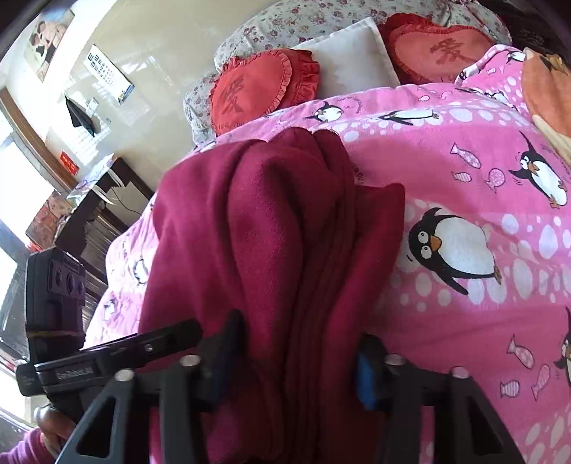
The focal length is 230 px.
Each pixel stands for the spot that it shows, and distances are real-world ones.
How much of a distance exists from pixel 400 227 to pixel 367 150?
0.085 metres

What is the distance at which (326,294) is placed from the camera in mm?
95

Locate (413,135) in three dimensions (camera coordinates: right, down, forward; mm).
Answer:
(94, -74, 144)

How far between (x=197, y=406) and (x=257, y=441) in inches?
1.73

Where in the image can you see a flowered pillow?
[323, 12]

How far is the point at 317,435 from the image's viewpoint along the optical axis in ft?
0.244

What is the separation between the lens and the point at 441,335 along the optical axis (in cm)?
8.5

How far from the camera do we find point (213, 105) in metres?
0.682

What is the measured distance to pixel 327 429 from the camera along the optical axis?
7.3 centimetres

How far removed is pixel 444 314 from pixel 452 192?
0.077 metres

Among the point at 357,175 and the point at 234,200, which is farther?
the point at 357,175

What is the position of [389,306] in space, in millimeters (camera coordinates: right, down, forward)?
(53, 37, 106)

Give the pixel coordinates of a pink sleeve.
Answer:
(22,452)

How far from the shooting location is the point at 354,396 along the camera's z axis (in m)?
0.078

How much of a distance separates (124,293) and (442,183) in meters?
0.444

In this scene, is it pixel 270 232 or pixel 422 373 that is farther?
pixel 270 232

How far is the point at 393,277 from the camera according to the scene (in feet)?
0.354

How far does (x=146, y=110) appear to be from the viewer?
1.135 meters

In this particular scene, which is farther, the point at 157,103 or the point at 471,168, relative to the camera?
the point at 157,103
